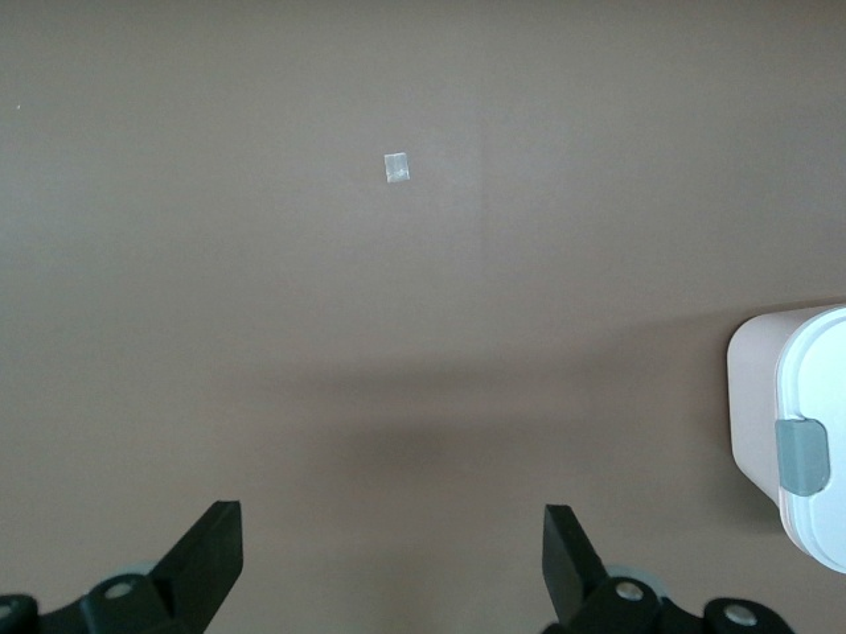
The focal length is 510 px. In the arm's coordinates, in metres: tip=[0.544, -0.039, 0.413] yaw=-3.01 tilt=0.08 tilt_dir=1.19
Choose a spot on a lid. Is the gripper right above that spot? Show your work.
Lid: at (812, 366)
Going straight down, the gripper lands at: (432, 319)
Gap right in the image ≈ 0.318 m
Gap up in the image ≈ -0.021 m
Image right, in the arm's axes = (cos(yaw), sin(yaw)) = (cos(-3.01), sin(-3.01)) = (-0.991, -0.131)
Image up, in the arm's axes = (-sin(yaw), cos(yaw)) = (0.131, -0.991)
Move = gap right × image right + gap up × image up = 0.318 × (-0.991, -0.131) + (-0.021) × (0.131, -0.991) = (-0.318, -0.021) m
Goal = tip + move = (0.544, -0.039) + (-0.318, -0.021) = (0.226, -0.060) m
Length of the move = √((-0.318)² + (-0.021)²) = 0.319 m
Lined up (within 0.02 m)? 0.319 ≥ 0.02, so no
